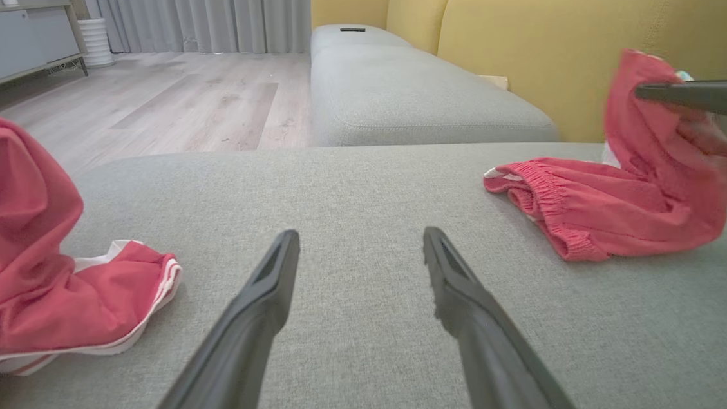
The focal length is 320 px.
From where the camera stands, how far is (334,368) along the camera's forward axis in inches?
7.34

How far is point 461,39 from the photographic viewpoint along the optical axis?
136.1cm

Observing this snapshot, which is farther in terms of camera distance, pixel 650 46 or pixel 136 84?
pixel 136 84

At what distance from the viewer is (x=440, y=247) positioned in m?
0.093

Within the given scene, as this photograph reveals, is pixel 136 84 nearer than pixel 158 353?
No

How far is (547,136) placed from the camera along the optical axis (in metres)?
0.751

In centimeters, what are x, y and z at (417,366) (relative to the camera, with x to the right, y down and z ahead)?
(3.3, 9.9, 19.0)

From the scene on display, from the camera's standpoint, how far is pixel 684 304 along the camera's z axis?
233mm

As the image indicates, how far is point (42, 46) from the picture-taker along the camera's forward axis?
1906 mm

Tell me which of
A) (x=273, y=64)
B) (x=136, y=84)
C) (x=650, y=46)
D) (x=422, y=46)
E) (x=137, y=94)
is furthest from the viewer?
(x=273, y=64)

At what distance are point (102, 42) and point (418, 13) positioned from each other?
266.3 centimetres

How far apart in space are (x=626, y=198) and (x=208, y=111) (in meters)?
1.911

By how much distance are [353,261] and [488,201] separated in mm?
165

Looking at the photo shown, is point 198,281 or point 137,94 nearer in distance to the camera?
point 198,281

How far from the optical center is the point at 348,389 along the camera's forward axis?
177 millimetres

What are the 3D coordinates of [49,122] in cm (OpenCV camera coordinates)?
(-159.5, -41.7, 151.2)

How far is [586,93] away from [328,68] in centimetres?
77.1

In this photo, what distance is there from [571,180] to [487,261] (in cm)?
10.7

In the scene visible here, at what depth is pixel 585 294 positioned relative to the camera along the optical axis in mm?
236

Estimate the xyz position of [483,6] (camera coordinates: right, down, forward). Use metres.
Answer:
(0.448, -0.744, 1.175)

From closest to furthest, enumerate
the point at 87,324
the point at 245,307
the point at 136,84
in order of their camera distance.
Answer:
the point at 245,307 < the point at 87,324 < the point at 136,84

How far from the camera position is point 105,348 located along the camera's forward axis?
0.172 m

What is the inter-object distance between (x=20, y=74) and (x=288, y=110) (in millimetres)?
1624
